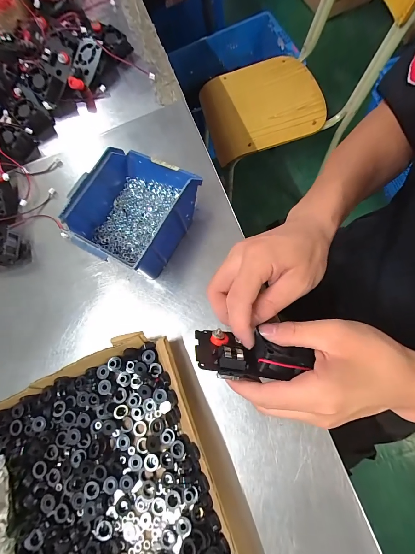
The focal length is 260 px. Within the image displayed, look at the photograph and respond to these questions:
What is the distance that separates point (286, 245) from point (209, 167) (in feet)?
0.680

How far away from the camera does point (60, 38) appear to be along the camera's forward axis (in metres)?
0.451

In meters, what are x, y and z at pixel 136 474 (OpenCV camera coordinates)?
(-0.071, 0.198, 0.257)

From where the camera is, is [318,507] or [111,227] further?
[111,227]

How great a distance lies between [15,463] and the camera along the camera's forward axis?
262mm

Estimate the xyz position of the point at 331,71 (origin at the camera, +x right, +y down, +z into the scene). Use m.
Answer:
(0.619, -1.025, 1.280)

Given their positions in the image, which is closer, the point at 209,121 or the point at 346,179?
the point at 346,179

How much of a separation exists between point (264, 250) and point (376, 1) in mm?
2018

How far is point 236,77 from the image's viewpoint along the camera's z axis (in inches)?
34.95

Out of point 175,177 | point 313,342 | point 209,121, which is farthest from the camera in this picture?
point 209,121

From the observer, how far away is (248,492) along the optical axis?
9.54 inches

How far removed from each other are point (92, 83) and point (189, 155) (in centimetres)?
25.7

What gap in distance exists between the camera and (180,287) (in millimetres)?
317

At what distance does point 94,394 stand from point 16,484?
0.357 ft

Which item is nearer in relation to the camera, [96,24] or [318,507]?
[318,507]

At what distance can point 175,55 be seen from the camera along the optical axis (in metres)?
1.199

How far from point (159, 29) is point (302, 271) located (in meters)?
2.034

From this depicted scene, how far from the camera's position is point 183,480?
0.793 ft

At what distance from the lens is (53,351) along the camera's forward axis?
31.4cm

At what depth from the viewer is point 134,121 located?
1.361 ft

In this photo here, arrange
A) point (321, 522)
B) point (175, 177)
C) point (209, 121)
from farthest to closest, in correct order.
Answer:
point (209, 121)
point (175, 177)
point (321, 522)

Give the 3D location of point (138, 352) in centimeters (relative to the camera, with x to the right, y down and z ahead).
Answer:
(-7.6, 8.3, 28.5)

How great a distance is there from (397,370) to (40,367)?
1.190 ft
